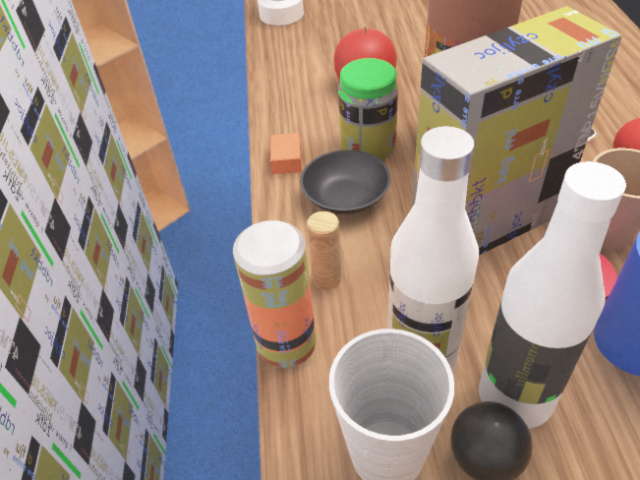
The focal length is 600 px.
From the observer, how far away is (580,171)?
1.063 ft

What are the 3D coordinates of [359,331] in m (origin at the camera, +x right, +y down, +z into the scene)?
(0.035, 0.082, 0.538)

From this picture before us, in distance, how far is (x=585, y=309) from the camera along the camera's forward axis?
1.188 ft

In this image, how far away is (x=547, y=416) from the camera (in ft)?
1.518

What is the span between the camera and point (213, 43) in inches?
107.46

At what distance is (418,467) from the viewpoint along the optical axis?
41.9cm

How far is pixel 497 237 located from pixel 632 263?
153mm

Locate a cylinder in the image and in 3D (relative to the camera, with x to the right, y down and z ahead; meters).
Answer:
(324, 250), at (0.004, 0.009, 0.528)

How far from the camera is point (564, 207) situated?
32.6 centimetres

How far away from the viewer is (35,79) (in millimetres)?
931

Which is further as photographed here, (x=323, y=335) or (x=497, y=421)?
(x=323, y=335)

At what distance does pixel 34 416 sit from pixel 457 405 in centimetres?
59.7

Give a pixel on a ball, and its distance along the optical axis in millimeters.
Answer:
(491, 443), 407 millimeters

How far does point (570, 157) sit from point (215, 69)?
2.236 metres

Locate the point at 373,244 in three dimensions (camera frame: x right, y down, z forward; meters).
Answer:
(0.054, 0.005, 0.608)

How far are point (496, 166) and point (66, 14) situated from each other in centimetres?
92.4

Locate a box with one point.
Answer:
[518,114]

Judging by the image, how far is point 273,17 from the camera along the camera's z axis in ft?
2.993

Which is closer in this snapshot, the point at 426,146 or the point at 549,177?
the point at 426,146

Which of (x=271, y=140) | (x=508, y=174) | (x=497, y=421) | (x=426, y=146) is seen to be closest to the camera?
(x=426, y=146)
